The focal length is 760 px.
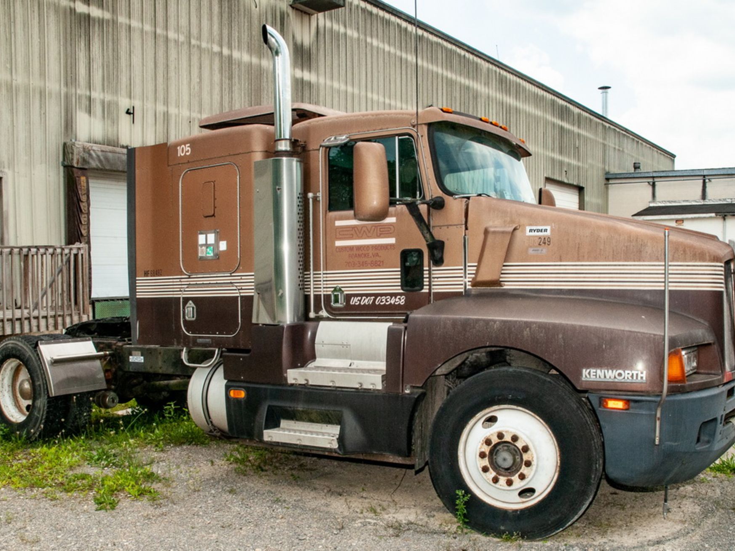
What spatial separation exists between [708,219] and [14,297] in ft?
67.5

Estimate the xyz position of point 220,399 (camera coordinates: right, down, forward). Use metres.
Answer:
(-1.20, 1.01, 6.27)

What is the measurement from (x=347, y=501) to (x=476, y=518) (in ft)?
3.90

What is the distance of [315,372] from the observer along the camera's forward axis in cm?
562

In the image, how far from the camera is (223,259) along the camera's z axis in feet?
20.9

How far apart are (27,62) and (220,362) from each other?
8.31 metres

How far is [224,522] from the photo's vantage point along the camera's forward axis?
5146 millimetres

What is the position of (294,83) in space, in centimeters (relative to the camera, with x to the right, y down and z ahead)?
(-161, -427, 1696)

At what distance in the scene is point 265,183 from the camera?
5944mm

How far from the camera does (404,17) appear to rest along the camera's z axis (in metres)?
20.0

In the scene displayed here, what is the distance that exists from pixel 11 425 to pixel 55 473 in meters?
1.56

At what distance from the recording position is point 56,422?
289 inches

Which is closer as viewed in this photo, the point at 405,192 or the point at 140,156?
the point at 405,192

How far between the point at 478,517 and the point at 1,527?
10.3ft

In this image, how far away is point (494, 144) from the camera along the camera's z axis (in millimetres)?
6066

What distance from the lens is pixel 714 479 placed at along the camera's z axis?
6043 millimetres

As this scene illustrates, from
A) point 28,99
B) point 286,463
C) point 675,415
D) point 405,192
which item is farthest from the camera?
point 28,99

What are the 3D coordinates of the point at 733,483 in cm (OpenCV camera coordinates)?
(286, 162, 593)

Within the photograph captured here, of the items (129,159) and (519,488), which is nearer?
(519,488)

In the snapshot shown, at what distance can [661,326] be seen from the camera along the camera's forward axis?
4.44m

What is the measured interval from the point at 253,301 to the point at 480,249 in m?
1.92

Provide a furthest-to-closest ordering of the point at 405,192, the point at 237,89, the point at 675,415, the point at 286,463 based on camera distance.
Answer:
the point at 237,89 > the point at 286,463 > the point at 405,192 > the point at 675,415

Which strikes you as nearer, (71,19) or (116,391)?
(116,391)
